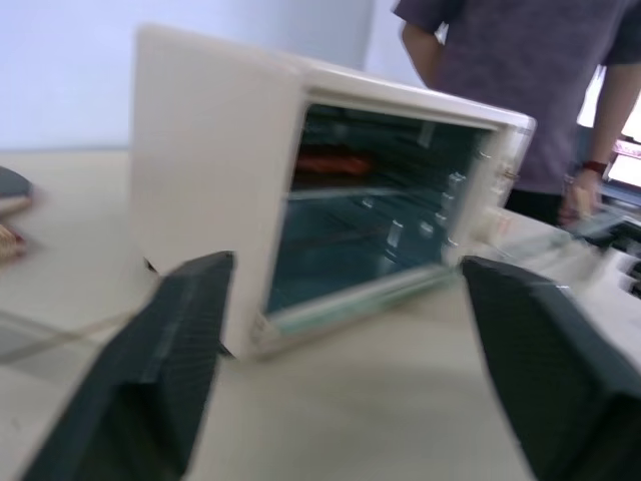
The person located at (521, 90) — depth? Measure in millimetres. Close to 882 mm.
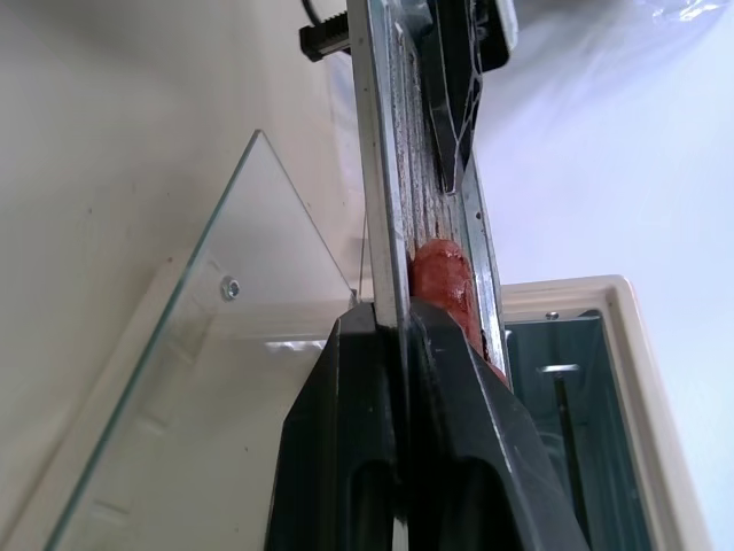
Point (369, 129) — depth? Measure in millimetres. Close to 75 mm.
